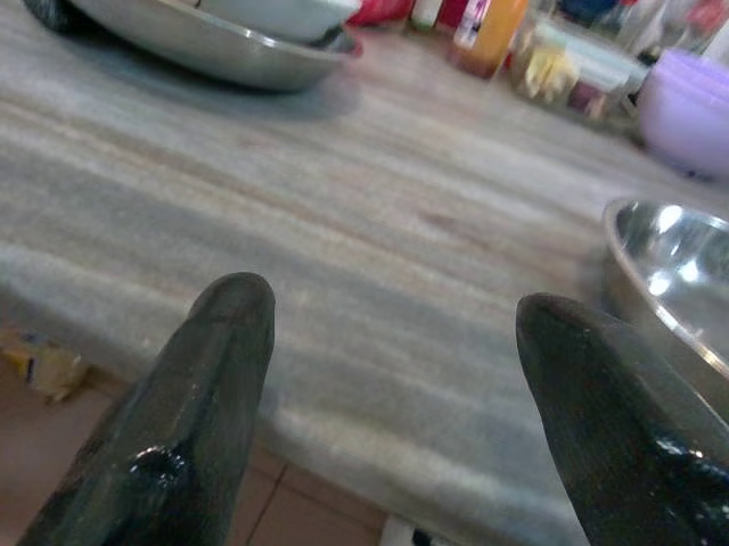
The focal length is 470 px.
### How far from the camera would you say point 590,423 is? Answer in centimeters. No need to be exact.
7 cm

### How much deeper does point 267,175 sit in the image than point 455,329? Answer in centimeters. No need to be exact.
4 cm

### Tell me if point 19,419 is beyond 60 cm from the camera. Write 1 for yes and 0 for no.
1

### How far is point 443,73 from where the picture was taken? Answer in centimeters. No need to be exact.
42 cm

